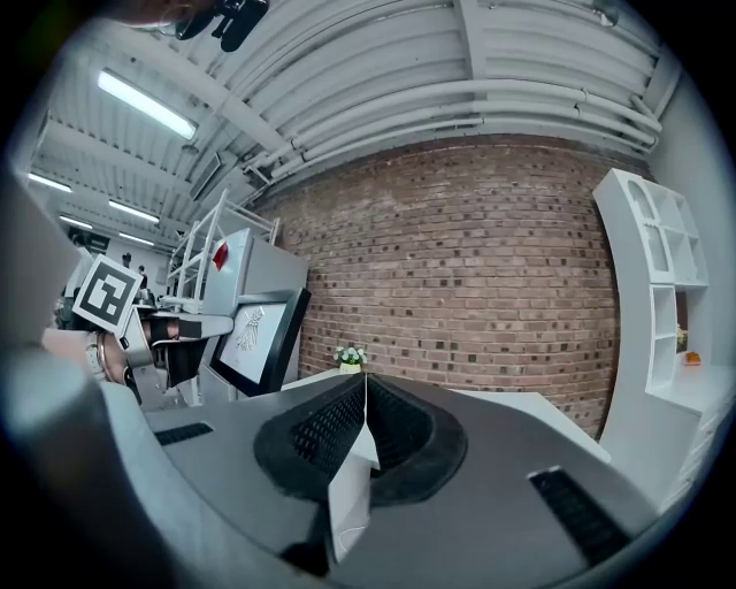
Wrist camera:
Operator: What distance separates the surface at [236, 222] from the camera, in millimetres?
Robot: I'd say 1286 millimetres.
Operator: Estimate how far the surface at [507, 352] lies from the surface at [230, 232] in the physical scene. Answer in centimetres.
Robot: I get 237.5 centimetres.
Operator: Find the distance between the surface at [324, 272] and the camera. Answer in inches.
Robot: I'd say 50.6 inches.
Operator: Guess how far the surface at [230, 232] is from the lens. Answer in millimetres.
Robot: Estimated at 1423 millimetres.
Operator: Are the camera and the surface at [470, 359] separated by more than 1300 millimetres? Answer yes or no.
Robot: no
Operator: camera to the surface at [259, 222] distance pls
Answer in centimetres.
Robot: Estimated at 145.8 centimetres.
